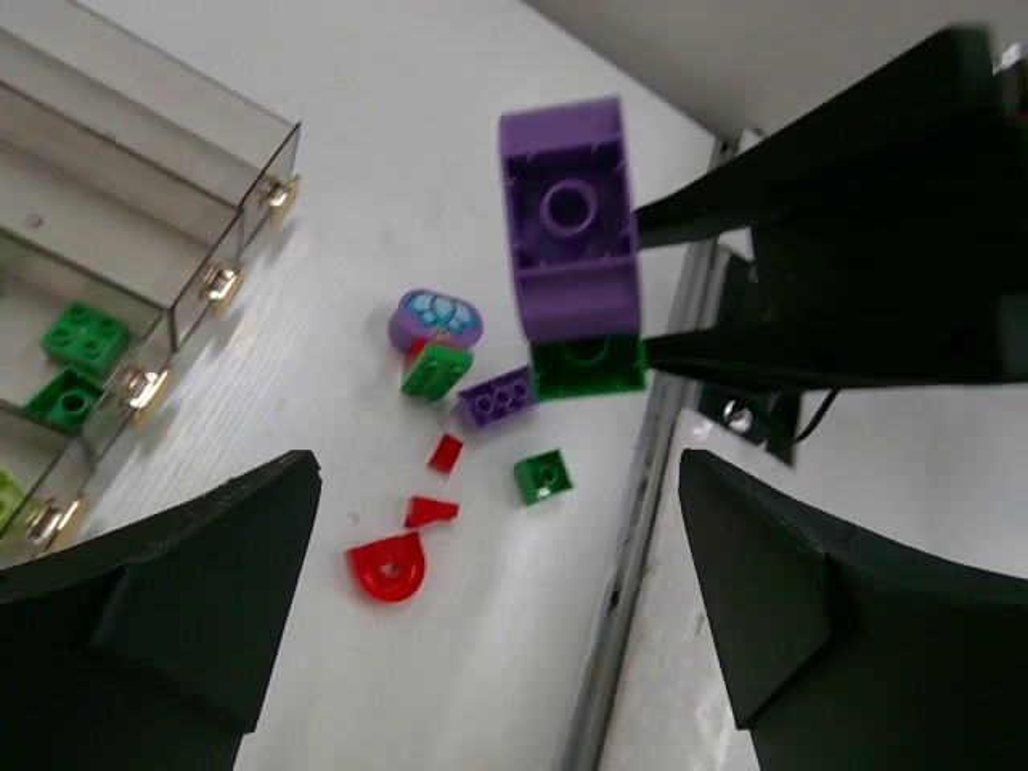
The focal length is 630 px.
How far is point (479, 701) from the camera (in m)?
0.398
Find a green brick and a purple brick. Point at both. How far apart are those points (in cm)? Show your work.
Green brick: pixel (87, 338), depth ≈ 35.4 cm
Purple brick: pixel (572, 233), depth ≈ 15.5 cm
Gap across the image ≈ 25.9 cm
Depth gap = 35.4 - 15.5 = 19.9 cm
Straight-line distance = √(gap across the image² + depth gap²) = √(25.9² + 19.9²) = 32.7 cm
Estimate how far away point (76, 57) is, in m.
0.420
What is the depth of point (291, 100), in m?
0.492
